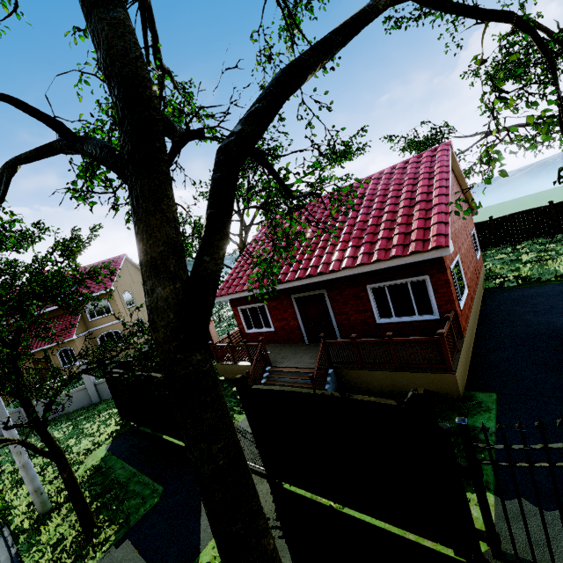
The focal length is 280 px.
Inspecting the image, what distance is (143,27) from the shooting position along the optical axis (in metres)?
4.86

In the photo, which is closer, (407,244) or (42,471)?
(407,244)

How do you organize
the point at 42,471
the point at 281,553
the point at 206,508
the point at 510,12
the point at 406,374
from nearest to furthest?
the point at 206,508 < the point at 510,12 < the point at 281,553 < the point at 406,374 < the point at 42,471

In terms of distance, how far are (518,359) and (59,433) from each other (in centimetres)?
1886

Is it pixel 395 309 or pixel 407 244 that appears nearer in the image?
pixel 407 244

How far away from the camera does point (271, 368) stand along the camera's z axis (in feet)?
35.8

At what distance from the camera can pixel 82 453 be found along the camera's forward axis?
1094 cm

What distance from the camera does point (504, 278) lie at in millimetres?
14125

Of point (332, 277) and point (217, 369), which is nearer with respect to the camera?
point (332, 277)

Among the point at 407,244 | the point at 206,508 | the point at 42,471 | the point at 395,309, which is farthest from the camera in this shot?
the point at 42,471

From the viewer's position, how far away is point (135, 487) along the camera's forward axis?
7926 mm

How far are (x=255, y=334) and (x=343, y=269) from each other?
6516 millimetres

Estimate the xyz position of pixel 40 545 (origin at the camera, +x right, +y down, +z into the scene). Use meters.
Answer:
(-6.04, 6.64, 7.07)

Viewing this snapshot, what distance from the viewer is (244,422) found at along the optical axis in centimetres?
923

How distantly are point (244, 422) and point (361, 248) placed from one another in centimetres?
700

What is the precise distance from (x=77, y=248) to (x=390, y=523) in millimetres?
10041

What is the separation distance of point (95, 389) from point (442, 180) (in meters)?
19.9

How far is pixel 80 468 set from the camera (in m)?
9.97

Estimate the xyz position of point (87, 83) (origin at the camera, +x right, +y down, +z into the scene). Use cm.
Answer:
(-439, -449, 638)

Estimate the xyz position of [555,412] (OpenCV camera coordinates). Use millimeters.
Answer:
(5708, 2721, 5863)

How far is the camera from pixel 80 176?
18.3 feet

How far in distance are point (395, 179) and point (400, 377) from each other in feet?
25.6

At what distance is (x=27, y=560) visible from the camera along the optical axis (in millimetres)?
6762
